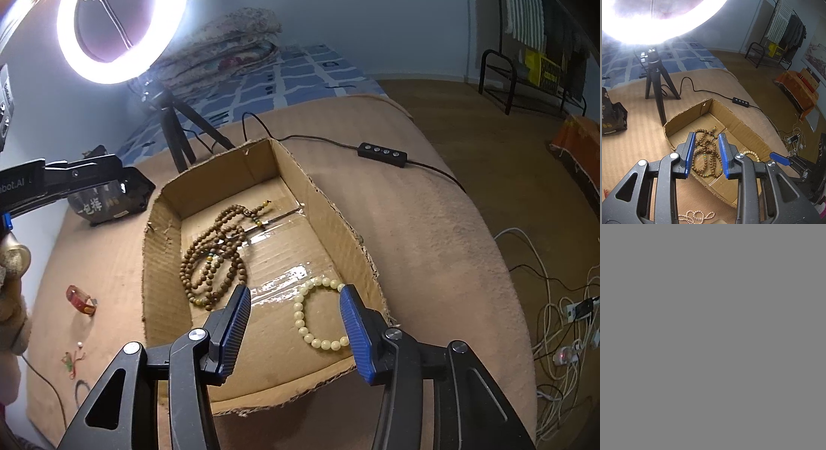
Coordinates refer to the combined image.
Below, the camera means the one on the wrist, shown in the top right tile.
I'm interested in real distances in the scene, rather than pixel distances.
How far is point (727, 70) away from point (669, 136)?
17.60 inches

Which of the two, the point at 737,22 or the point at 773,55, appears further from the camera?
the point at 773,55

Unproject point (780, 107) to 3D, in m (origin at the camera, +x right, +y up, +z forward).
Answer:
(0.787, 0.054, 1.073)

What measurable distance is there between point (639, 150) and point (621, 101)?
19.8 centimetres

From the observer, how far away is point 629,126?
0.765ft

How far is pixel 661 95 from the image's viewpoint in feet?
0.75

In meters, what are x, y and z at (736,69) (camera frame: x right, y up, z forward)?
(0.300, 0.560, 1.297)

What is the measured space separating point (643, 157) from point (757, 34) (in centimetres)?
234.7

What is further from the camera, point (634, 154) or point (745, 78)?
point (745, 78)

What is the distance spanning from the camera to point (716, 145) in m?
0.28

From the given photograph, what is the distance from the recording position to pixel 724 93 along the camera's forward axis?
1.366ft

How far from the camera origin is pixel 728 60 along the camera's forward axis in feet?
4.65

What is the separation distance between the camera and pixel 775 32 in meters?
1.17

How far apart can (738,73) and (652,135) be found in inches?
48.36

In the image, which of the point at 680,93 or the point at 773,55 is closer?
the point at 680,93

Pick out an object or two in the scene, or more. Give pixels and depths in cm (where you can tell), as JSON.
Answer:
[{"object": "pink bead strand", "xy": [695, 216]}, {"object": "small black tripod", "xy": [656, 83], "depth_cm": 20.6}]

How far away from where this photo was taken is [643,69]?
0.40 meters

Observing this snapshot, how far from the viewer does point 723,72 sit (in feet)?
1.71
